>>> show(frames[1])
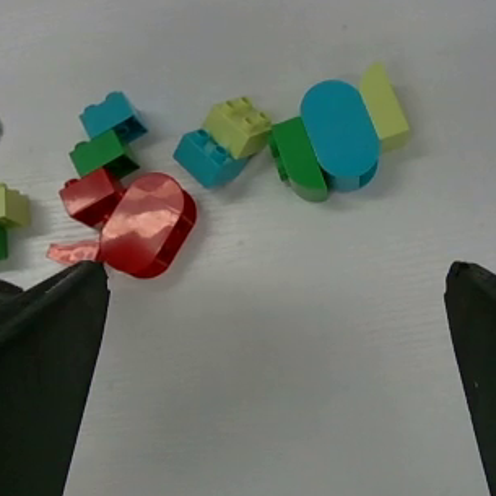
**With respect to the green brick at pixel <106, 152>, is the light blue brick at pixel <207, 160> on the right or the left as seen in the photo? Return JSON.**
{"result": "right"}

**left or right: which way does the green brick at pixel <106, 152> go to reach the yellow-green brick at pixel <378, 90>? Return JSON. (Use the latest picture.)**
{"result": "right"}

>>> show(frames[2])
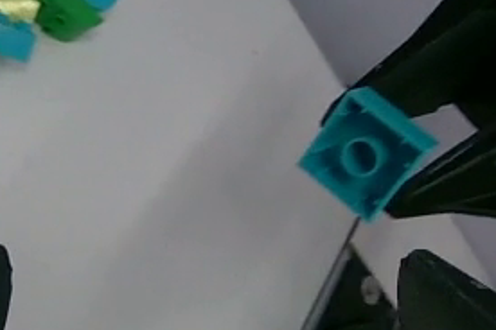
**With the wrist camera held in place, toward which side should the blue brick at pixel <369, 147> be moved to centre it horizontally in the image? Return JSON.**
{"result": "left"}

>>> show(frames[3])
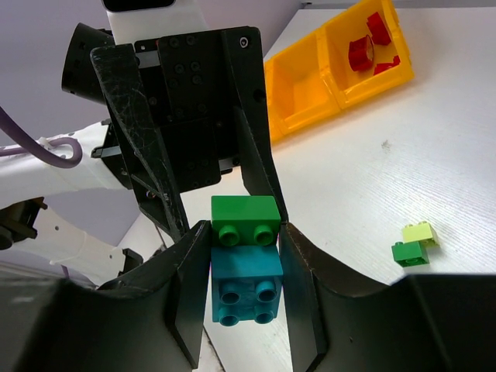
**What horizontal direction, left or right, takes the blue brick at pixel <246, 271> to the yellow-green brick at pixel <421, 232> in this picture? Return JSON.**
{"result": "right"}

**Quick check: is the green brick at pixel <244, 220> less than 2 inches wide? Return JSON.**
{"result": true}

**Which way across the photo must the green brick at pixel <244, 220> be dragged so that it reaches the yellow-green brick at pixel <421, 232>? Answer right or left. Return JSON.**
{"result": "right"}

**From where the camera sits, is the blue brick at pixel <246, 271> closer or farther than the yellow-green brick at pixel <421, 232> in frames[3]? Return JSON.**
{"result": "closer"}

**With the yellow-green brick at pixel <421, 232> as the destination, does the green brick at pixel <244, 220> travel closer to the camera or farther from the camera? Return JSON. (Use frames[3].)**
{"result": "farther"}

